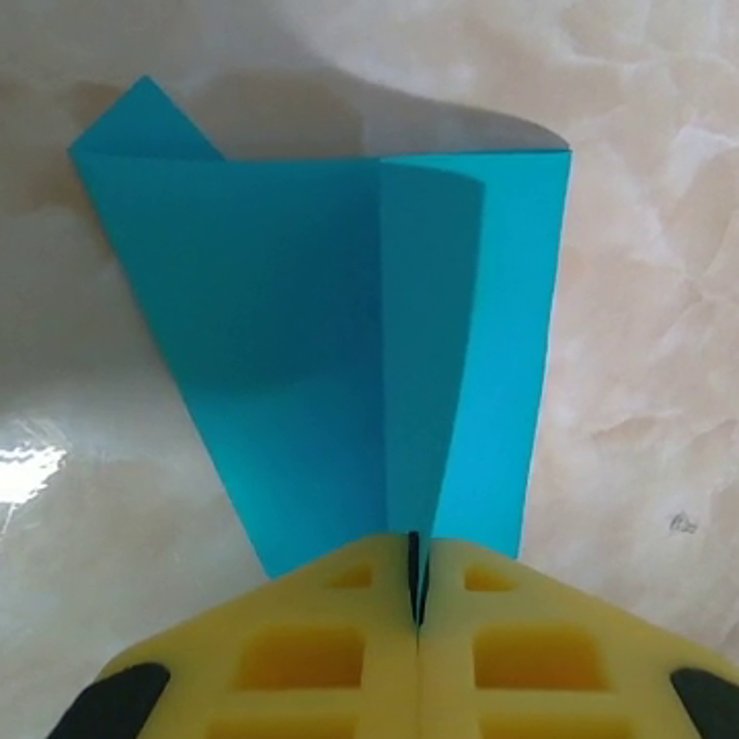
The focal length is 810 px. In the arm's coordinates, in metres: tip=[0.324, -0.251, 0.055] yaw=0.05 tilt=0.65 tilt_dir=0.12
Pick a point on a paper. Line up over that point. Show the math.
Paper: pixel (347, 310)
Where the gripper would land: (269, 433)
Gap right in the picture ≈ 0.014 m
Gap up in the picture ≈ 0.016 m
Picture right, in the arm's axes = (cos(yaw), sin(yaw)) = (cos(0.05), sin(0.05)) = (0.999, 0.050)
Picture up, in the arm's axes = (-sin(yaw), cos(yaw)) = (-0.050, 0.999)
Move = gap right × picture right + gap up × picture up = 0.014 × (0.999, 0.050) + 0.016 × (-0.050, 0.999) = (0.013, 0.017) m
New position = tip + move = (0.324, -0.251) + (0.013, 0.017) = (0.337, -0.234) m
Length of the move = √(0.013² + 0.017²) = 0.021 m
Lined up before moving (within 0.02 m)? 0.021 ≥ 0.02, so no
